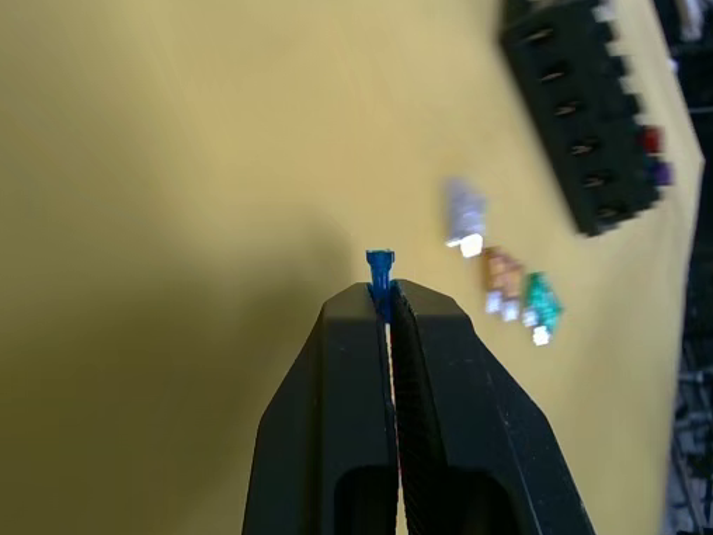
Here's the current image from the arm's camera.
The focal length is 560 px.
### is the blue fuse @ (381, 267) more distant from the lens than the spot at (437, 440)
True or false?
True

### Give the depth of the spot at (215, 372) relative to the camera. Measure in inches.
3.4 in

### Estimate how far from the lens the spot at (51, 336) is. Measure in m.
0.071 m

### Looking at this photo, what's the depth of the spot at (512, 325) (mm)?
171 mm

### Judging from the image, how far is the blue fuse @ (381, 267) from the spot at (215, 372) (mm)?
33 mm

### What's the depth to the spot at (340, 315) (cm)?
8.1 cm

